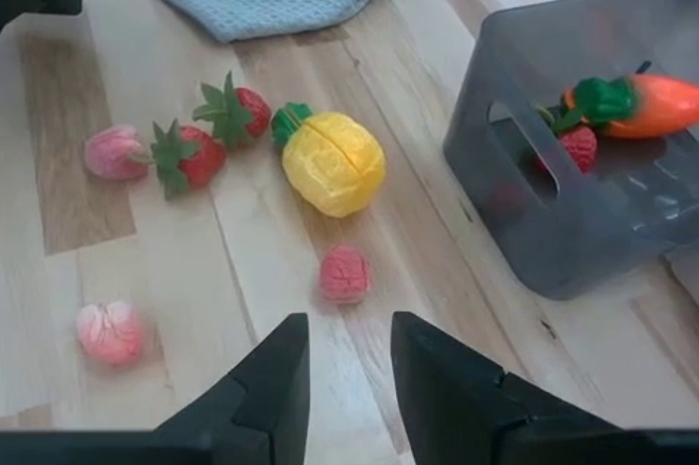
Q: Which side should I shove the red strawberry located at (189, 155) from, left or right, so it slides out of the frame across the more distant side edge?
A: Left.
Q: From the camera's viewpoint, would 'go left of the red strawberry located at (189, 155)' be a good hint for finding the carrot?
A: No.
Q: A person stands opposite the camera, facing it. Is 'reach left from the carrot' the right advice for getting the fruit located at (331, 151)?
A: No.
